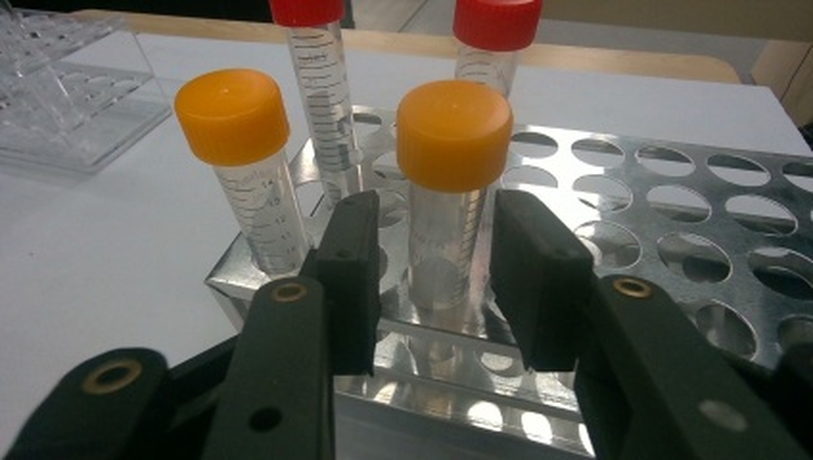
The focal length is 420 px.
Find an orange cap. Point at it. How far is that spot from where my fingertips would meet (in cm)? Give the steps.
Where the fingertips would meet: at (439, 254), depth ~ 11.2 cm
Orange cap: at (229, 110), depth ~ 8.0 cm
Forward = object depth - fingertip depth = 8.0 - 11.2 = -3.2 cm
Right of the fingertips ~ -4.3 cm
Down from the fingertips ~ -2.9 cm
Total distance = sqrt(forward**2 + right**2 + down**2) = sqrt((-3.2)**2 + (-4.3)**2 + (-2.9)**2) = 6.1 cm
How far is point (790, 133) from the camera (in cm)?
28.0
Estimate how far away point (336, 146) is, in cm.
14.6
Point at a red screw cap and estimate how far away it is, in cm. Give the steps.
Pixel: (495, 23)
Edges: (455, 25), (535, 25)
Apparent span = 535 - 455 = 80 px
Physical span ~ 1.9 cm
Depth = focal length * physical span / apparent span = 420 * 1.9 / 80 = 10.0 cm
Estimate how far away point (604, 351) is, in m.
0.067
